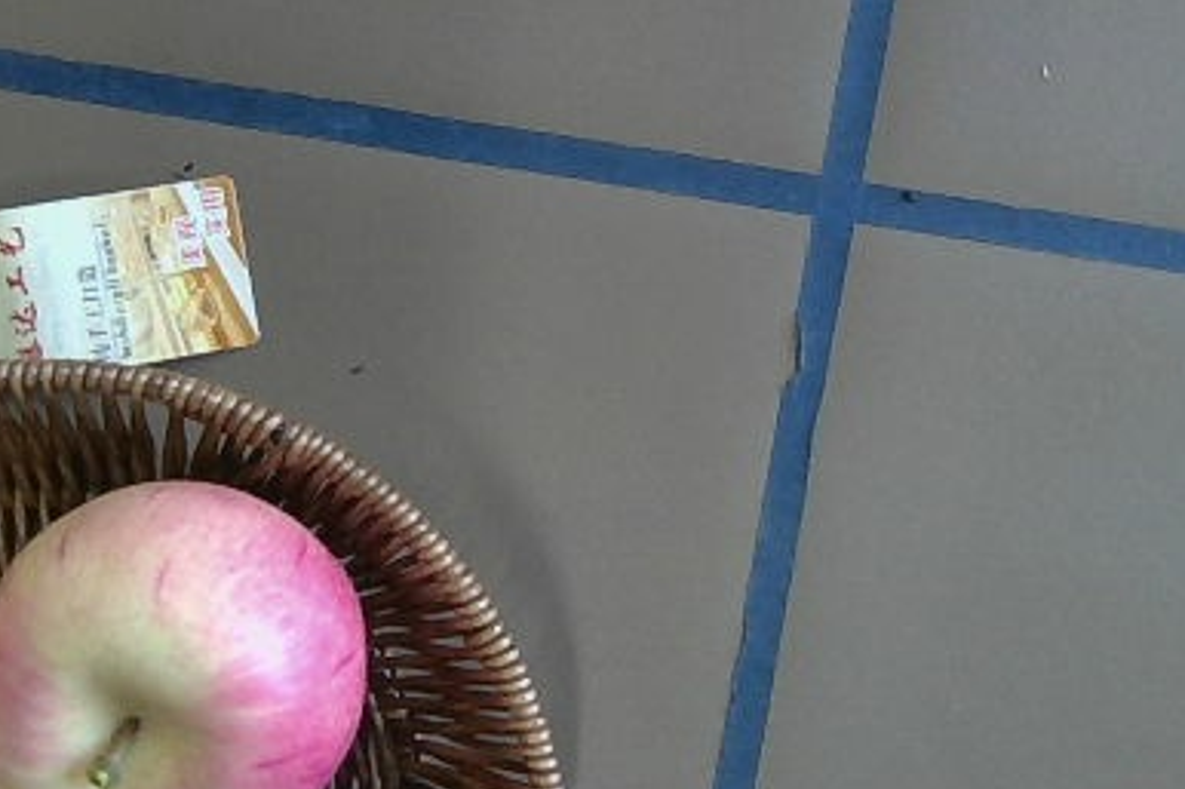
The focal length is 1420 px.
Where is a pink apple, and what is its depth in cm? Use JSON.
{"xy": [164, 667], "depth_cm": 27.1}
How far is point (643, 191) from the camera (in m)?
0.346
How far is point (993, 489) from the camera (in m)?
0.348
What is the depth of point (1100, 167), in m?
0.342
